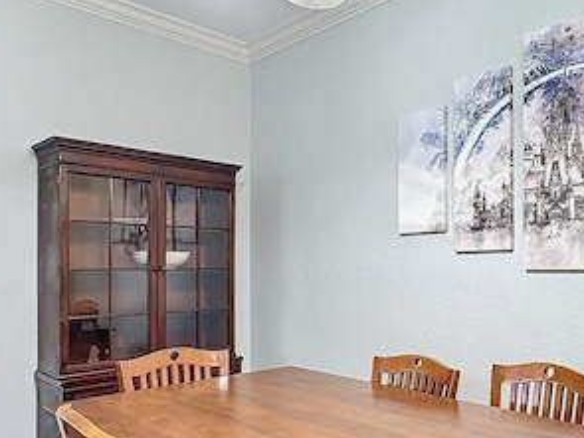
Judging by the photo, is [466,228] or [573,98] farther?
[466,228]

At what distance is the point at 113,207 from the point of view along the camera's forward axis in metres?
3.33

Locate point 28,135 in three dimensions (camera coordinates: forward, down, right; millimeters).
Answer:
(3415, -403, -1301)

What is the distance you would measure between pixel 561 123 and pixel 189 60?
2.55m

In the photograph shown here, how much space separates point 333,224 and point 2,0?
6.46 feet

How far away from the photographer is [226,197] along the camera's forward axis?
3769 mm

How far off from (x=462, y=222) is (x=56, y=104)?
228 centimetres

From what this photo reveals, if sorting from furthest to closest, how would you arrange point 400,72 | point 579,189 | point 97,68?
point 97,68, point 400,72, point 579,189

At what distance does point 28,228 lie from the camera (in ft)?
11.0

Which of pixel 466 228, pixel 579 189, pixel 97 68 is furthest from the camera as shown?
pixel 97 68

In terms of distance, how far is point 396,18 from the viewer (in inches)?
121

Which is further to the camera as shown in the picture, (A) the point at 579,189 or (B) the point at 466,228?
(B) the point at 466,228

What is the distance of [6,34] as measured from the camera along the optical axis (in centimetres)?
340

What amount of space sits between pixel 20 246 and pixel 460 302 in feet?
7.44

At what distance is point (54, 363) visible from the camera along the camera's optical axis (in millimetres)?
3112

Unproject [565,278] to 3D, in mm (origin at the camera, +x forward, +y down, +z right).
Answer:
(2120, 233, 1092)

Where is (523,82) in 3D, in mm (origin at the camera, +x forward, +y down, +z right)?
(2334, -576, 977)

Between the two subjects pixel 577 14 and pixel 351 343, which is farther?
pixel 351 343

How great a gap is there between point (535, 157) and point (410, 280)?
0.92 m

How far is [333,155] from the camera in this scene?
343 centimetres

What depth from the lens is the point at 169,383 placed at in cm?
242

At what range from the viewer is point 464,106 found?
8.56ft

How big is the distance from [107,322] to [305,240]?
1.16 metres
